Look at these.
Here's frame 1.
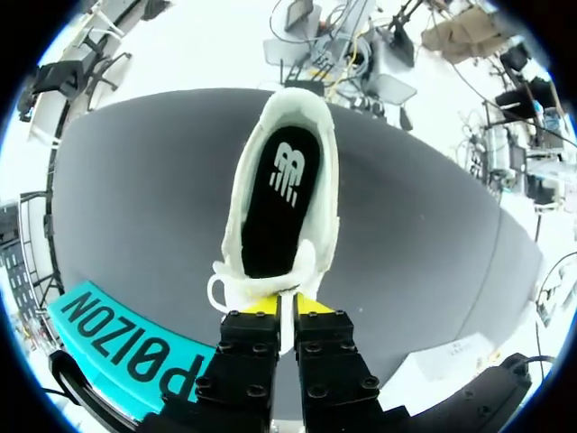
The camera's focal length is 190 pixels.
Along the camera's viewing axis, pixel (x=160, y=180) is 22 cm out.
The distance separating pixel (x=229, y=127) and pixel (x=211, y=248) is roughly 16 cm.
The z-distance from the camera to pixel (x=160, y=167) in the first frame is 22 cm.
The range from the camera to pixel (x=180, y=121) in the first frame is 21 cm.
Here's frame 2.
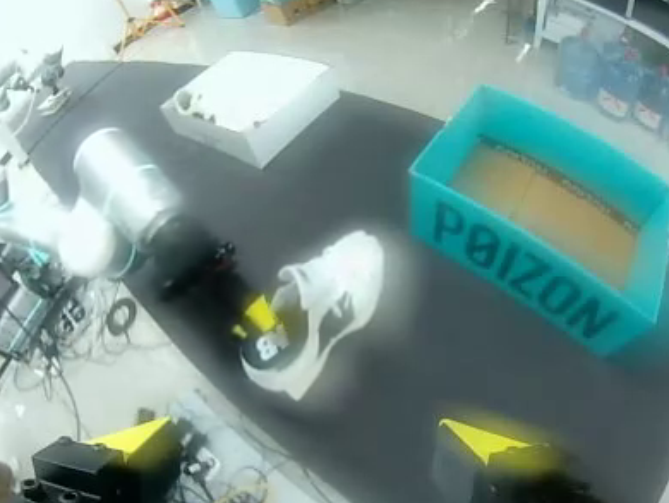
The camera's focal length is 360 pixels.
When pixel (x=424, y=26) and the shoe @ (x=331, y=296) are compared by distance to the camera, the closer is the shoe @ (x=331, y=296).
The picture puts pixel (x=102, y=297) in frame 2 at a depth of 166 cm.
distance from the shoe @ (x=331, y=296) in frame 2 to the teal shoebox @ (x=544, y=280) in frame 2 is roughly 30 cm
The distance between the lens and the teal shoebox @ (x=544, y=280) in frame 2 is 45 cm.
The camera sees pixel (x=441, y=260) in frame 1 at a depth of 25 cm.
